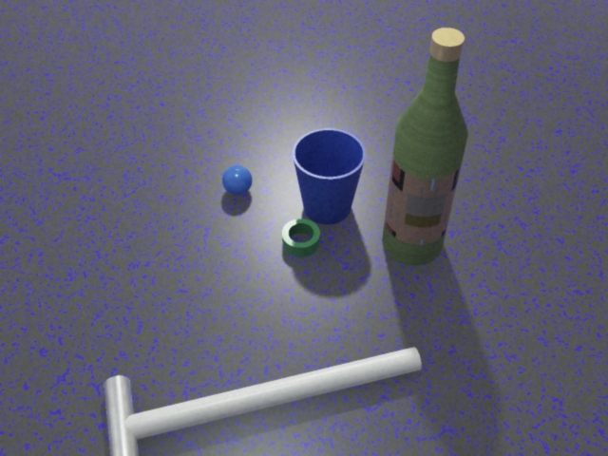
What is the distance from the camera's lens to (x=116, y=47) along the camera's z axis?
116.5 cm

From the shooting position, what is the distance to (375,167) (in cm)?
98.1

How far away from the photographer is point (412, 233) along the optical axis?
2.706ft

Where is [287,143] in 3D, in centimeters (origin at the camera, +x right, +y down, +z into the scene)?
(-2.4, -12.0, 101.3)

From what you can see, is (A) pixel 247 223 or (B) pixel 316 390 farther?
(A) pixel 247 223

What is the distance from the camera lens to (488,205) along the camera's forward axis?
0.93 m

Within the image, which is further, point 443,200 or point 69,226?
point 69,226

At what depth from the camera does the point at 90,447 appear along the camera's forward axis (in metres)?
0.72

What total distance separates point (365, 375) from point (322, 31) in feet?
2.16

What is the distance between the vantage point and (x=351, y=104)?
1070mm

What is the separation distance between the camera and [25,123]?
1.04m

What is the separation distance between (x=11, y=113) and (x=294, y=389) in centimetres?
63.3

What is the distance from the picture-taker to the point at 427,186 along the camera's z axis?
76.4cm

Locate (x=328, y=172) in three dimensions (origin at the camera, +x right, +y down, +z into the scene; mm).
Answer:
(32, -73, 930)

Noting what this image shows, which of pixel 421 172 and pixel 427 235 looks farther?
pixel 427 235

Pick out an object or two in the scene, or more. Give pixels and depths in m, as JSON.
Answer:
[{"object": "cup", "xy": [328, 161], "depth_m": 0.918}]

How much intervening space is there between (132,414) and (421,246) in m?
0.38

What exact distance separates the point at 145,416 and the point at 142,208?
1.022 feet
